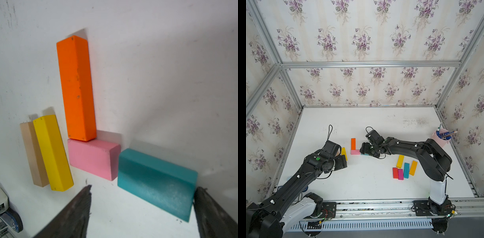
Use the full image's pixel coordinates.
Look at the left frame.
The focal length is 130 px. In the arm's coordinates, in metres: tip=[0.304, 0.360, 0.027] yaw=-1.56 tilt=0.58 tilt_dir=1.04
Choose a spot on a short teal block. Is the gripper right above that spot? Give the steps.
Short teal block: pixel (157, 181)
Going straight down, the gripper lands at: (146, 194)
Offset right in the picture ≈ 0.007 m
Offset up in the picture ≈ 0.012 m
Picture right, in the arm's axes = (cos(yaw), sin(yaw)) = (cos(-1.56), sin(-1.56)) = (0.011, -1.000)
Picture up, in the arm's axes = (-sin(yaw), cos(yaw)) = (1.000, 0.011)
Move = offset right × picture right + offset up × picture up = 0.007 × (0.011, -1.000) + 0.012 × (1.000, 0.011) = (0.012, -0.007) m
New position = tip + move = (0.304, 0.360) + (0.012, -0.007) = (0.316, 0.353) m
Distance to move = √(0.012² + (-0.007)²) = 0.014 m
Lined up (within 0.02 m)? 0.014 < 0.02, so yes
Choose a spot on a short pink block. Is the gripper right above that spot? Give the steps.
Short pink block: pixel (92, 159)
Going straight down, the gripper lands at: (146, 194)
Offset right in the picture ≈ -0.056 m
Offset up in the picture ≈ 0.011 m
Picture right, in the arm's axes = (cos(yaw), sin(yaw)) = (cos(-1.56), sin(-1.56)) = (0.011, -1.000)
Picture up, in the arm's axes = (-sin(yaw), cos(yaw)) = (1.000, 0.011)
Move = offset right × picture right + offset up × picture up = -0.056 × (0.011, -1.000) + 0.011 × (1.000, 0.011) = (0.010, 0.056) m
New position = tip + move = (0.304, 0.360) + (0.010, 0.056) = (0.314, 0.416) m
Distance to move = √(0.010² + 0.056²) = 0.057 m
Lined up (within 0.02 m)? 0.057 ≥ 0.02, so no
